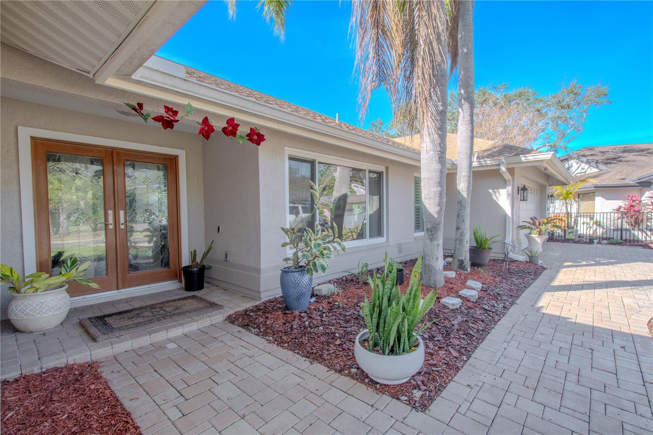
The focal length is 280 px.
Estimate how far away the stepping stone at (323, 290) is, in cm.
453.5
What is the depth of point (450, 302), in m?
4.066
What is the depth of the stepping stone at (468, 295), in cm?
444.3
